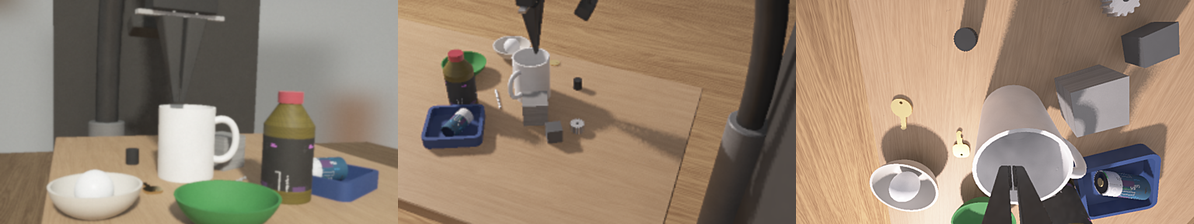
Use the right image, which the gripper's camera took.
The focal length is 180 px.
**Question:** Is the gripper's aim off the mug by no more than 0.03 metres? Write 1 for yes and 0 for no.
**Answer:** 0

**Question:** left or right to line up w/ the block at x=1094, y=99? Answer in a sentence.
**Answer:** Relative to the end effector, the block at x=1094, y=99 falls on the right.

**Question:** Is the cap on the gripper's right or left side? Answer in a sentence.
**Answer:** Aligning the TCP with the cap requires a shift to the left.

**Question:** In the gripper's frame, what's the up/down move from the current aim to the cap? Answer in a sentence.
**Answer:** The vertical component of the cap's offset from the gripper axis, in the wrist image, is 0.079 metres up.

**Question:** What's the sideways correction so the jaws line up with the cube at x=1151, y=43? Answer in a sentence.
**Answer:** The arm's lateral step to align the jaws with the cube at x=1151, y=43 is 0.130 metres to the right.

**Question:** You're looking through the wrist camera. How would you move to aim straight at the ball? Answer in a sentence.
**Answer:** For a straight-on approach to the ball, shift the end effector 0.134 metres to the left and 0.102 metres down.

